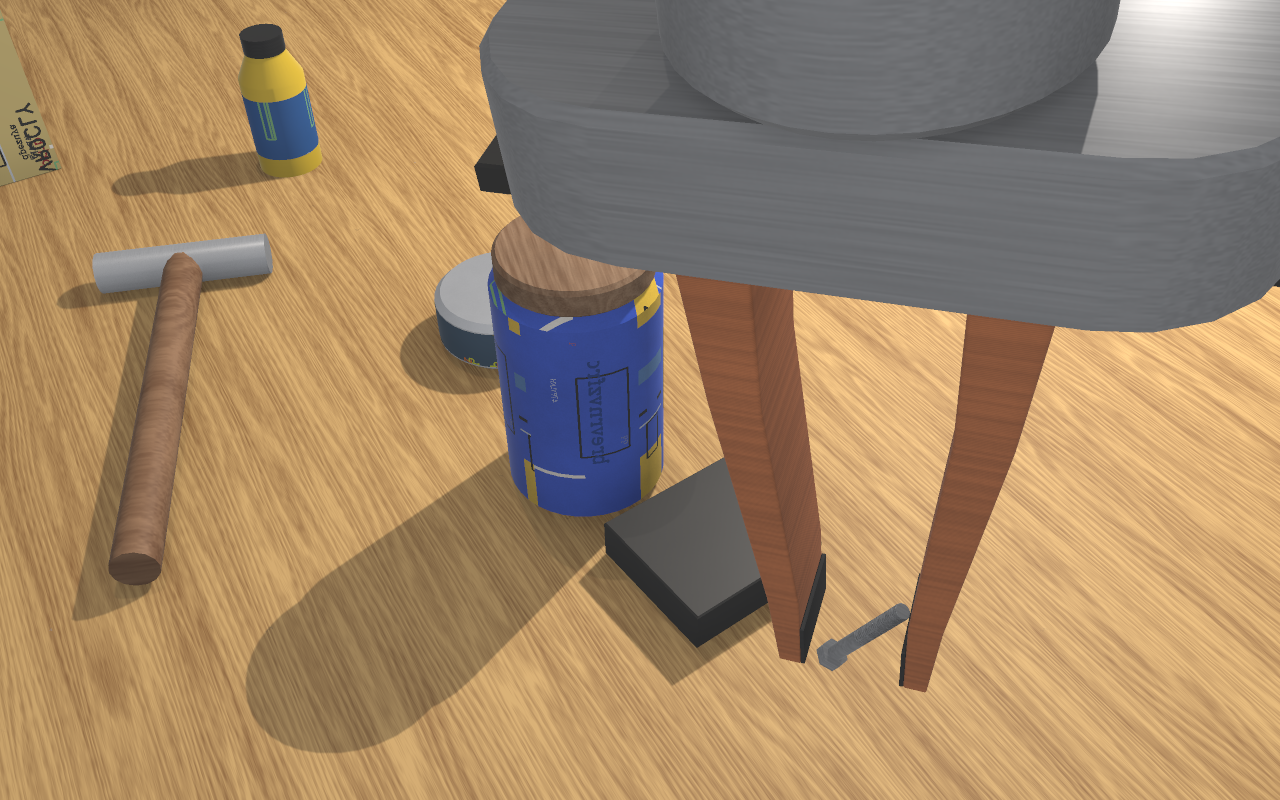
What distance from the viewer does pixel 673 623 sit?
579 mm

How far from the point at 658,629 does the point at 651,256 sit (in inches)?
16.96

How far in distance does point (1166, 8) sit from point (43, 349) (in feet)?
2.44

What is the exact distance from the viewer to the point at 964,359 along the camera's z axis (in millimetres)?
182

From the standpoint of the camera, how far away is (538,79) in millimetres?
161

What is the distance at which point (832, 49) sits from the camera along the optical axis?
13.1 centimetres

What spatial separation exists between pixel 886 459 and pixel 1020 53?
0.54 metres

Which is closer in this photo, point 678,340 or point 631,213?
point 631,213

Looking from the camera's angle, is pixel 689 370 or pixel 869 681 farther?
pixel 689 370

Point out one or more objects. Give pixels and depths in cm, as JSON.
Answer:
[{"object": "jar", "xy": [577, 374], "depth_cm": 56.0}, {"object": "hammer", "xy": [164, 380], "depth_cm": 68.5}]

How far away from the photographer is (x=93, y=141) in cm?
94.5

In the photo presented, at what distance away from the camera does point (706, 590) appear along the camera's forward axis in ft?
1.85

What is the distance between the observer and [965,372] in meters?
0.18

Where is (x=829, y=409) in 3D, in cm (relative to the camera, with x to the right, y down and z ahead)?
(11.2, 0.6, 69.5)

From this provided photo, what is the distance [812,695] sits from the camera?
0.55 metres

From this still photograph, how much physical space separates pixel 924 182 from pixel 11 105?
0.90m

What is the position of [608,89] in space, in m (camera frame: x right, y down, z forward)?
(-0.004, -0.041, 0.157)

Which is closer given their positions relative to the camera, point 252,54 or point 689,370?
point 689,370
